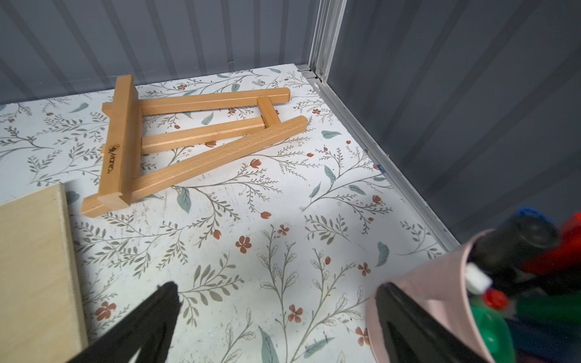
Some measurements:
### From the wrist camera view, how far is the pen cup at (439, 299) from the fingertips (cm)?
Around 8.9 centimetres.

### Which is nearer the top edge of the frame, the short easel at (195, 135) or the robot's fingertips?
The short easel at (195, 135).

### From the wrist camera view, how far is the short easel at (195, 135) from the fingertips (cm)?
Around 24.8 centimetres.

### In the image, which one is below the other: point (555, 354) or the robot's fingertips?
Point (555, 354).

